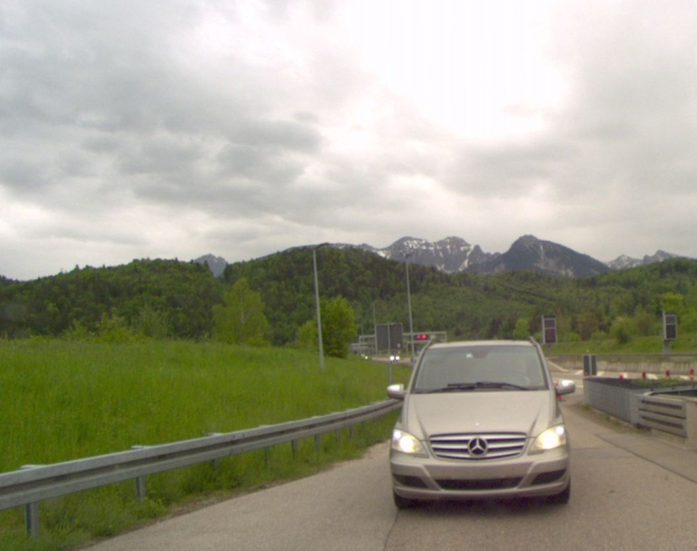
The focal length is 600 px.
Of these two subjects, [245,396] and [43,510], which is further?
[245,396]

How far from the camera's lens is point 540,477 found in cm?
523

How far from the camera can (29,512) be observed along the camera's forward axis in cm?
572

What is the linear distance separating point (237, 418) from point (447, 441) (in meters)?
9.17

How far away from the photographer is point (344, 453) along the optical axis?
11.1m

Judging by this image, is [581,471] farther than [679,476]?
Yes

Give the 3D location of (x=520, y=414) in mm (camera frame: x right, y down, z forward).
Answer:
(1789, 1414, 5850)

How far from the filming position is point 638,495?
251 inches

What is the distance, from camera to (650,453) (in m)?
9.30

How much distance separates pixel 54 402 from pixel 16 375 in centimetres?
274

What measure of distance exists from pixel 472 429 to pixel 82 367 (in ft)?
43.2

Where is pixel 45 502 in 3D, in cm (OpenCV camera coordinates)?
(-259, 207, 594)

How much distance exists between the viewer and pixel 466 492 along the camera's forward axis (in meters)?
5.31

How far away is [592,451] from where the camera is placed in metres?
9.85

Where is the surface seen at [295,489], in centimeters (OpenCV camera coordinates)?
(-68, 302, 857)

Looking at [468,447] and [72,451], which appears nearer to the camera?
[468,447]

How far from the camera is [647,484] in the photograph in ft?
22.6

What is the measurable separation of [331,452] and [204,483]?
369 cm

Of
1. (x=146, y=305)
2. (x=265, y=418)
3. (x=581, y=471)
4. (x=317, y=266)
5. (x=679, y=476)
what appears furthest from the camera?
(x=146, y=305)

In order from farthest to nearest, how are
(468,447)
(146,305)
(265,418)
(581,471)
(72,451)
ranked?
(146,305), (265,418), (72,451), (581,471), (468,447)

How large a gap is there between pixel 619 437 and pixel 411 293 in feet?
130

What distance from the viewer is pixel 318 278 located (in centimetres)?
2836

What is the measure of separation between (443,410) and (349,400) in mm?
12299
